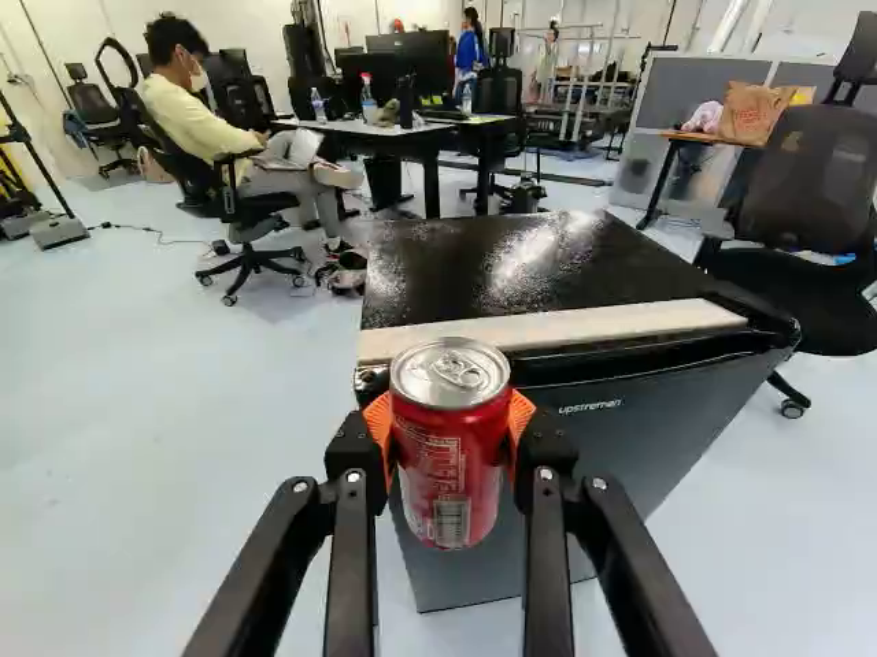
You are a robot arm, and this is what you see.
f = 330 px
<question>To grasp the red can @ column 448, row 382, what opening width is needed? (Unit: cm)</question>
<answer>4.6</answer>
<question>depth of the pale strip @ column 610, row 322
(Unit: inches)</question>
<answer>14.1</answer>
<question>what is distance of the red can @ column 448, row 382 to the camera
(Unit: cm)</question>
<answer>13.9</answer>
